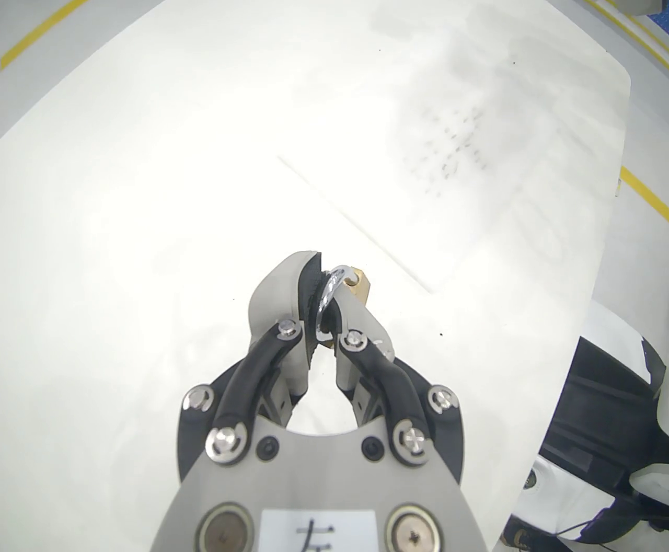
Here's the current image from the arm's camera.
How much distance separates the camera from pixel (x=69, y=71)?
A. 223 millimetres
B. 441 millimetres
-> A.
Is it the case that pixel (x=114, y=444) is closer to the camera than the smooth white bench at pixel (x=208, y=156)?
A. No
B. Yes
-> B.
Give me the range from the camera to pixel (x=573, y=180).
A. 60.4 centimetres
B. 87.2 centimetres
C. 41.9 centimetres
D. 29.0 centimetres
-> D.
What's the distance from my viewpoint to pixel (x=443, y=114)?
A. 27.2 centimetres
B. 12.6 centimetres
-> A.
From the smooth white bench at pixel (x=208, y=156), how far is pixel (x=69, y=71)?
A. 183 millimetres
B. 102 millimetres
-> A.
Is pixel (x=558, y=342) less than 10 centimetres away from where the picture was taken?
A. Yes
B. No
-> B.
